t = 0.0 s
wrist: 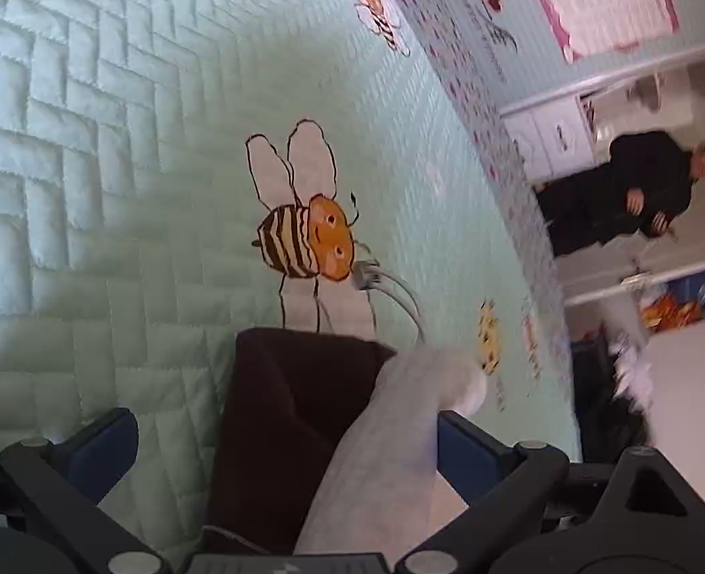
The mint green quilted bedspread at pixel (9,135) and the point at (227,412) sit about 12 centimeters from each other.
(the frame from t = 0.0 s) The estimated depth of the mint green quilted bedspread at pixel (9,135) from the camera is 13 centimeters.
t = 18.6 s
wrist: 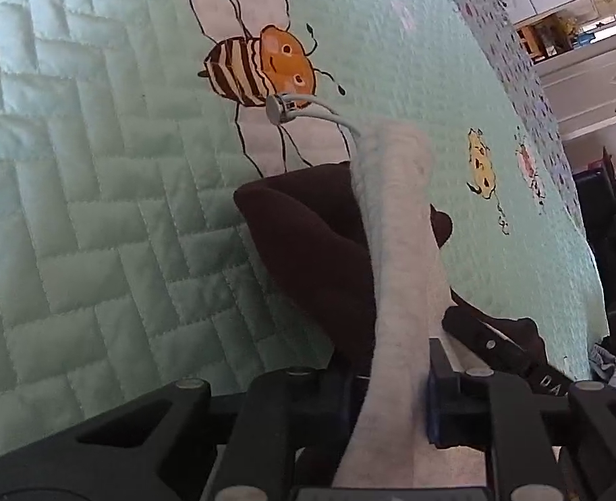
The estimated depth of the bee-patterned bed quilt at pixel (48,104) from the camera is 14 centimeters.
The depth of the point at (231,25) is 24 centimeters.
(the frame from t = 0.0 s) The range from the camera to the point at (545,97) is 219 centimeters.
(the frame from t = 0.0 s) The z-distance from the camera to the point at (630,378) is 202 centimeters.
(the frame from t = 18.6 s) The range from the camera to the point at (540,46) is 379 centimeters.
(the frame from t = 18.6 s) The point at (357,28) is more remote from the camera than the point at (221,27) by 13 centimeters.
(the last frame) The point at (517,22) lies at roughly 220 centimeters from the camera.
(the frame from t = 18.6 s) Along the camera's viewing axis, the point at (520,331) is 38 centimeters out.
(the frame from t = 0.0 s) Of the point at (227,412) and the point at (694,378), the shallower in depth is the point at (227,412).
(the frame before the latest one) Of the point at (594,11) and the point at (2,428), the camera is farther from the point at (594,11).
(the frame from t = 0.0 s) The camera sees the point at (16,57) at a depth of 13 centimeters.
